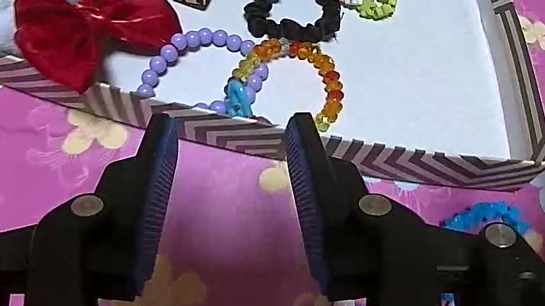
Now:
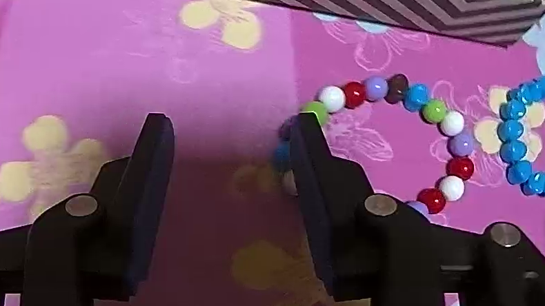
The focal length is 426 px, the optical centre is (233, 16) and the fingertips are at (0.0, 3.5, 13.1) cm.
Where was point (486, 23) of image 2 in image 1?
[497, 179]
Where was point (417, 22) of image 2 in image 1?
[441, 182]
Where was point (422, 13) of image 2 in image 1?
[446, 177]
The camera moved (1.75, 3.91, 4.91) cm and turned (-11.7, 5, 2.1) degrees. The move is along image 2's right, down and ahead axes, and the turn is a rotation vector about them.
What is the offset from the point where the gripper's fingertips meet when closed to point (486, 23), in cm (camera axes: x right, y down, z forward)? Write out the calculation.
Same point in image 1: (497, 179)
Lens distortion: too large to triangulate
Depth ~ 15.6 cm
Right of the camera ~ 10.6 cm
Down from the camera ~ 0.3 cm
From the fingertips = (right, down, depth) - fingertips = (10.6, 0.3, 15.6) - (0.0, 3.5, 13.1) = (10.6, -3.2, 2.5) cm
Between the fingers? no
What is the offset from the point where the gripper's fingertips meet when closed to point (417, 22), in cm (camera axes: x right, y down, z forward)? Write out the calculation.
Same point in image 1: (441, 182)
Lens distortion: too large to triangulate
Depth ~ 16.4 cm
Right of the camera ~ 7.5 cm
Down from the camera ~ 0.2 cm
From the fingertips = (right, down, depth) - fingertips = (7.5, 0.2, 16.4) - (0.0, 3.5, 13.1) = (7.5, -3.3, 3.3) cm
Between the fingers? no
